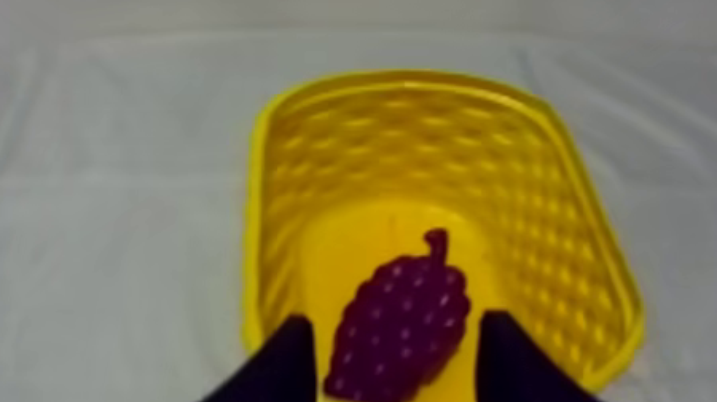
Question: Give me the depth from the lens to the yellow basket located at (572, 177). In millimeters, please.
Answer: 338 mm

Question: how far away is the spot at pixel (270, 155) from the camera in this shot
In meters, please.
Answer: 0.340 m

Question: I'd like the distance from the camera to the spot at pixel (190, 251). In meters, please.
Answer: 0.402 m

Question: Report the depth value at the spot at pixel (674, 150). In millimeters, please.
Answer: 498 mm

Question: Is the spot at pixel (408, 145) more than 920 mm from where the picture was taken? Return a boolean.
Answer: false

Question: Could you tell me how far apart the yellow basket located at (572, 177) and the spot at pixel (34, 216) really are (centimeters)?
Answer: 37.0 cm

